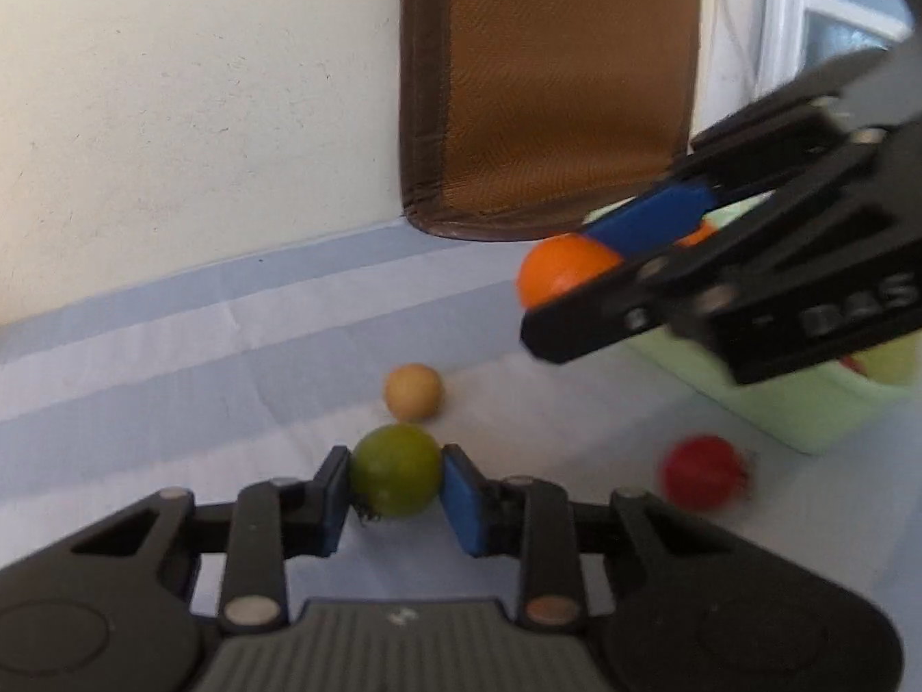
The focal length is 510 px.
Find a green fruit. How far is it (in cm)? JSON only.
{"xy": [395, 476], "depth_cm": 13.9}
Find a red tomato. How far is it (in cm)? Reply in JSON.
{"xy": [703, 473], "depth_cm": 14.0}
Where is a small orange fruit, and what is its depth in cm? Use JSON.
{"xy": [562, 263], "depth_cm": 14.7}
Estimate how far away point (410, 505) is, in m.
0.141
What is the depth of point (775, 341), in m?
0.073
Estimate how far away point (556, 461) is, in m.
0.178
